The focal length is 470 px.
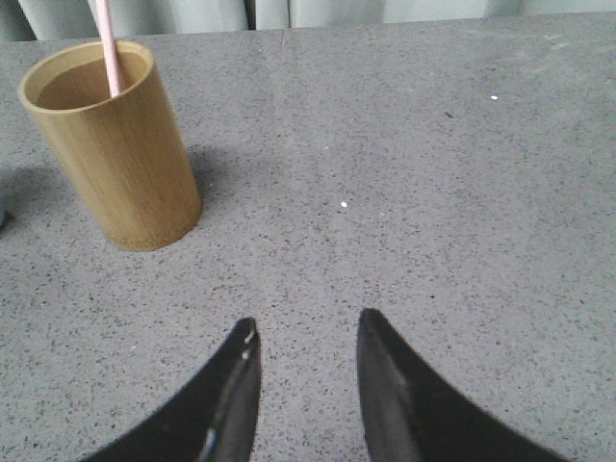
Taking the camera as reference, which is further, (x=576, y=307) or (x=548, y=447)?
(x=576, y=307)

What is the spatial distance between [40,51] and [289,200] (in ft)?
1.345

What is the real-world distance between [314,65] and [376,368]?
47.9cm

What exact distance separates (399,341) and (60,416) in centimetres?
26.2

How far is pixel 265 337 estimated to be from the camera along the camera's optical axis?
0.306 meters

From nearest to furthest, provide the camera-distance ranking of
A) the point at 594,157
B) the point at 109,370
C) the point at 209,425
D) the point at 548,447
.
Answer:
the point at 209,425
the point at 548,447
the point at 109,370
the point at 594,157

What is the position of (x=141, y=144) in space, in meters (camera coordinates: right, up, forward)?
(-0.101, 0.046, 0.293)

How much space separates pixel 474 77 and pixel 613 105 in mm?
128

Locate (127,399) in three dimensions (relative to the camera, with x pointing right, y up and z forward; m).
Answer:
(-0.106, -0.107, 0.284)

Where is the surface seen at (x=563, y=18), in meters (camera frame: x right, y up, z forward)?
(0.303, 0.236, 0.560)

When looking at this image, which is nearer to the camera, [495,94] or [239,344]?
[239,344]

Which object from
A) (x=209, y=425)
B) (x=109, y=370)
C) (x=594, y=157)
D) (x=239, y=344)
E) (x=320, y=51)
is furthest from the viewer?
(x=320, y=51)

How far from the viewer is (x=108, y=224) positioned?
13.32 inches

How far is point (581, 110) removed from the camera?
0.443 m

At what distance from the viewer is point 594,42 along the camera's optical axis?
20.49 inches

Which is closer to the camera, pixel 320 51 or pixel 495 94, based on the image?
pixel 495 94

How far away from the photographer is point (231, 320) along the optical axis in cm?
31.6

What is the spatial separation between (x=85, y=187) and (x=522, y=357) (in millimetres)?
292

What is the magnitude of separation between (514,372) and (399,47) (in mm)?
384

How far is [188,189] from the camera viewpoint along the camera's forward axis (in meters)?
0.352

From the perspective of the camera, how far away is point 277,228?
368 mm

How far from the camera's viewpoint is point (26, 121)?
48.6 cm

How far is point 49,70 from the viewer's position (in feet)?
1.000
